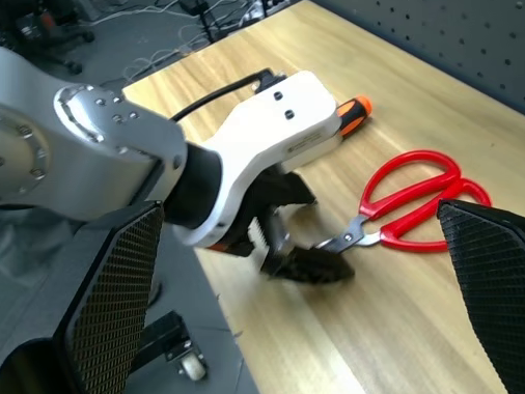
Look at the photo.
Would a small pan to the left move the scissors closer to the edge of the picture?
yes

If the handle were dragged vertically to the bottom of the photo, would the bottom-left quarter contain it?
no

